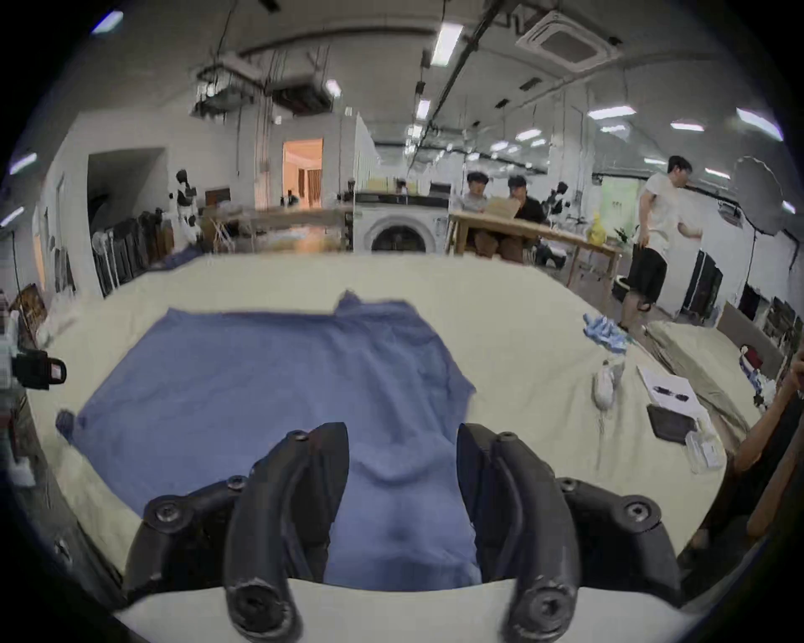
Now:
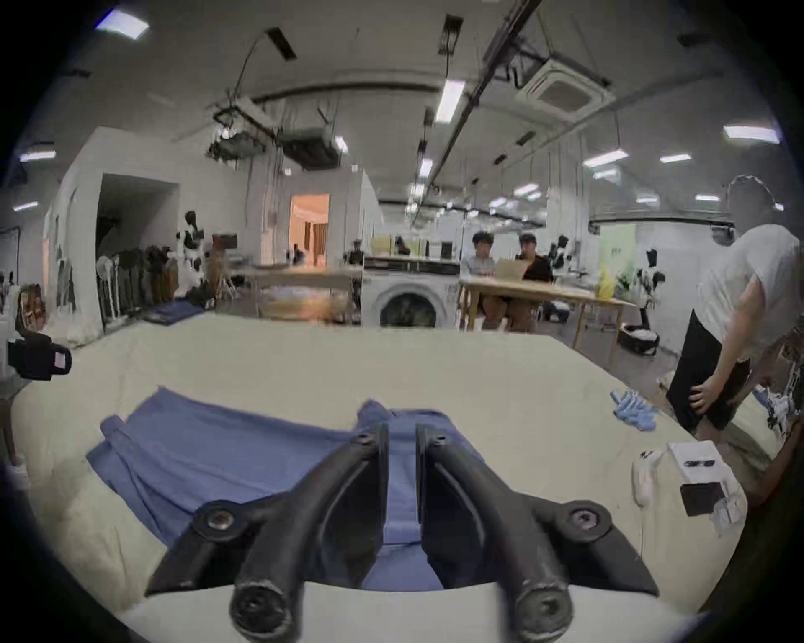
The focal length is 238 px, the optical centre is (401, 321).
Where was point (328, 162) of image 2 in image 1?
[320, 107]
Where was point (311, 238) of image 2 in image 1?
[305, 184]
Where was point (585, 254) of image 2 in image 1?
[586, 205]
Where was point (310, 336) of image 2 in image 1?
[302, 260]
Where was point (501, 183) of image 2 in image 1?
[503, 127]
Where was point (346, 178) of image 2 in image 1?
[340, 121]
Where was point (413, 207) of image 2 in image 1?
[411, 149]
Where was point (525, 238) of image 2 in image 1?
[516, 178]
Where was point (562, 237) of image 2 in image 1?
[561, 184]
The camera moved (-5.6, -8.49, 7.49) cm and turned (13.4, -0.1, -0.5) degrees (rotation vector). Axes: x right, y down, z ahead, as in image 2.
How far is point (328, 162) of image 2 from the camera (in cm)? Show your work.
Match in image 1: (320, 107)
Lens distortion: too large to triangulate
Estimated depth ~ 490.4 cm
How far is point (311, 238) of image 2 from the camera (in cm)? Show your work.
Match in image 1: (305, 184)
Lens distortion: too large to triangulate
Estimated depth ~ 611.6 cm
